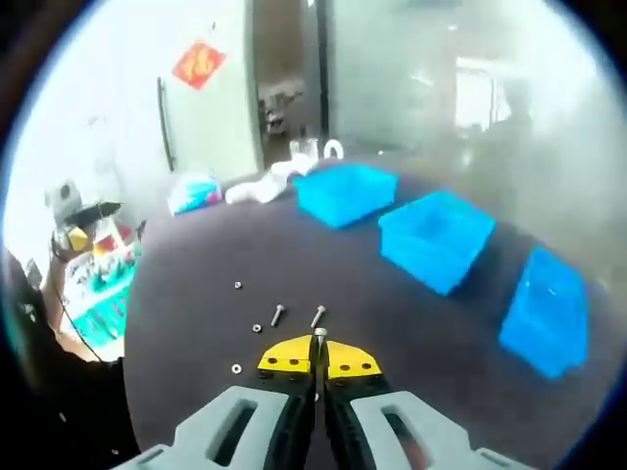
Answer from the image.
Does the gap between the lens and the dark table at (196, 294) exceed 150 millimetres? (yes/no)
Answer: Yes
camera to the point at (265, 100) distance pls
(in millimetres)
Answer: 1230 millimetres
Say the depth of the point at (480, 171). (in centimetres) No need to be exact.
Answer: 37 centimetres
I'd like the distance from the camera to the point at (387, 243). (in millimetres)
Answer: 253 millimetres
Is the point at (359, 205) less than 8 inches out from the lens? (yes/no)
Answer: No
